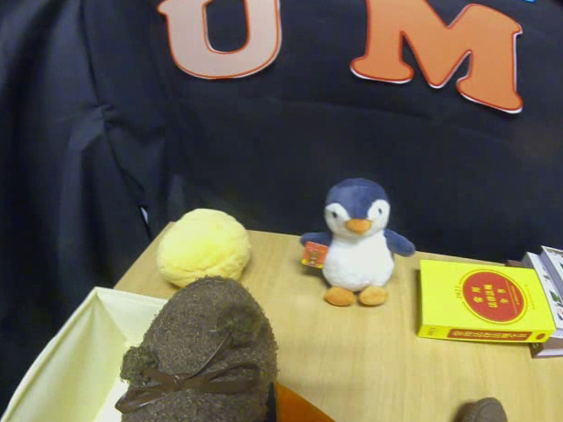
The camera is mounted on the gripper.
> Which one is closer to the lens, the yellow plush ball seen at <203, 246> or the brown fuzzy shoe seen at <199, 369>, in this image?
The brown fuzzy shoe, by the look of it.
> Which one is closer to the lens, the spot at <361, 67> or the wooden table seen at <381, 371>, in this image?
The wooden table seen at <381, 371>, by the look of it.
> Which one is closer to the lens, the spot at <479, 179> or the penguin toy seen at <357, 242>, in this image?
The penguin toy seen at <357, 242>, by the look of it.
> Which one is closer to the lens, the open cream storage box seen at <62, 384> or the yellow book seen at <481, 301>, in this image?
The open cream storage box, by the look of it.
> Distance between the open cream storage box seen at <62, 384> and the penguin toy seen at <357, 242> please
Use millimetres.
My estimate is 461 mm.
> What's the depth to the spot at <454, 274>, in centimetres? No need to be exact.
I'd estimate 47 cm.
